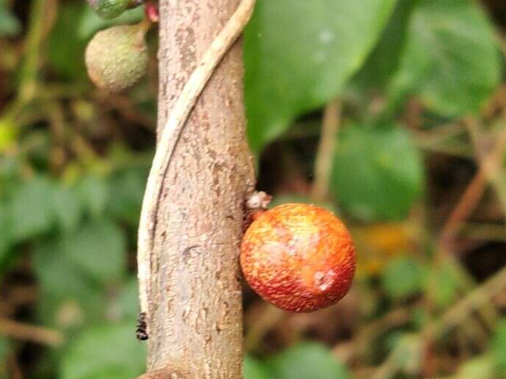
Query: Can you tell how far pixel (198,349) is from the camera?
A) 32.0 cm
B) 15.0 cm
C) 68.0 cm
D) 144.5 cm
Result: B
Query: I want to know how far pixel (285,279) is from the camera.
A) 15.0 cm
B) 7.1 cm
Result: A
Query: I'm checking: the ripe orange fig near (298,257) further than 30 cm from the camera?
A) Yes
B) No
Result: B
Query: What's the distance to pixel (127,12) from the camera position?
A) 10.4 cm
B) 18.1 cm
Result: B
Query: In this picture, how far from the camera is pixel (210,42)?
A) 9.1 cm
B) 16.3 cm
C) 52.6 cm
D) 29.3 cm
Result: B
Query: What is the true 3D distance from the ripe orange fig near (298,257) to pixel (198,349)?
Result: 1.6 cm
